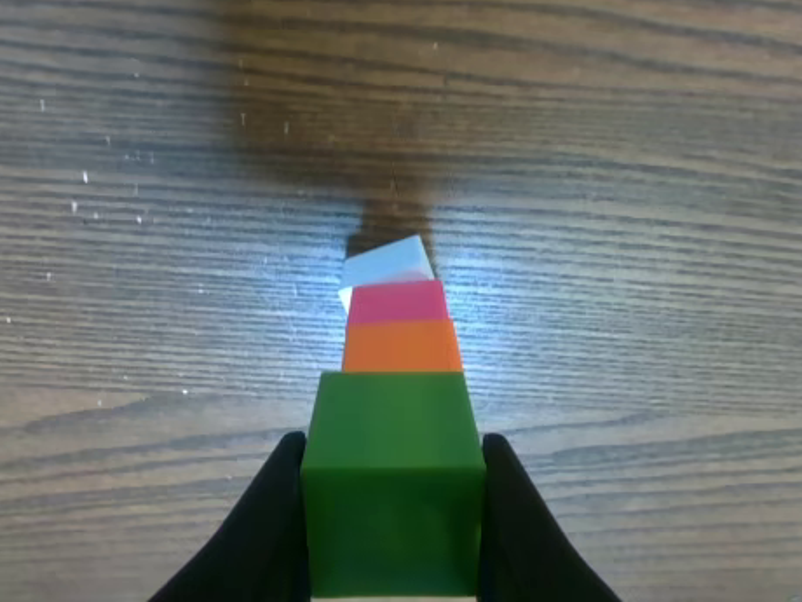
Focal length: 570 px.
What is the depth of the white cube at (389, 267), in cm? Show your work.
True size ≈ 2.6 cm
Endpoints: (342, 283), (426, 255)
Size in the image = √((426 - 342)² + (283 - 255)²) = 89 px
Depth = focal length × true size / size in the image = 570 × 2.6 / 89 = 16.7 cm
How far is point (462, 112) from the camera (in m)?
0.17
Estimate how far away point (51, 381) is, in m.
0.20
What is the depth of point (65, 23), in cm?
15.9
